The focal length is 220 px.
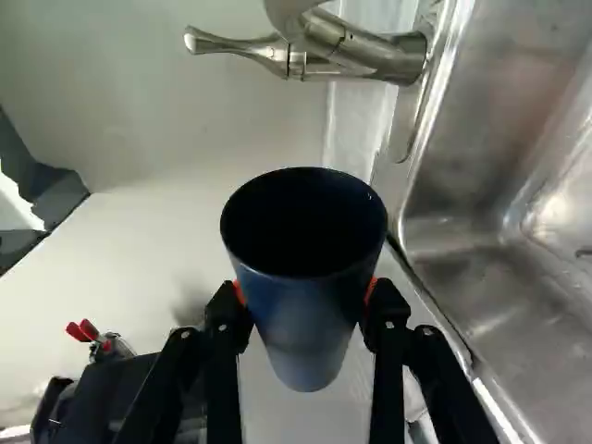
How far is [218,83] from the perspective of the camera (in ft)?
1.101

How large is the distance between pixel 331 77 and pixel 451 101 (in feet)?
0.489

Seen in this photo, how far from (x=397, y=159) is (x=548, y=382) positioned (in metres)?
0.328

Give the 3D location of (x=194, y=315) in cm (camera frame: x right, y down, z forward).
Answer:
(-32.9, 25.5, 66.3)

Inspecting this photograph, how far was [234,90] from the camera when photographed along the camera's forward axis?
0.345 m

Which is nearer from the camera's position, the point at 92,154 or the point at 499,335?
the point at 499,335

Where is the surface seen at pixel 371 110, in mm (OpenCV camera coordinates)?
(114, -205, 376)

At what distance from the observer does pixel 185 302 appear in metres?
0.620

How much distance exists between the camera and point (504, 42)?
23.2 centimetres

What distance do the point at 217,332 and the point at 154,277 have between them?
53.6 centimetres

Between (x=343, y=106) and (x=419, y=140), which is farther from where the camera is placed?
(x=343, y=106)

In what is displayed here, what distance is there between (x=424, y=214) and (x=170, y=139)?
0.442m

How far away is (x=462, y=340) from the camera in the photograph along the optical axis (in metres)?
0.254

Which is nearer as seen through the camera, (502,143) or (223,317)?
(223,317)

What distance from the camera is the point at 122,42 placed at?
0.930ft

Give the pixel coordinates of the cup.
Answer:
[306,310]

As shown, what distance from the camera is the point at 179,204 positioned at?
441 millimetres

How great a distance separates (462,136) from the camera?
296 millimetres
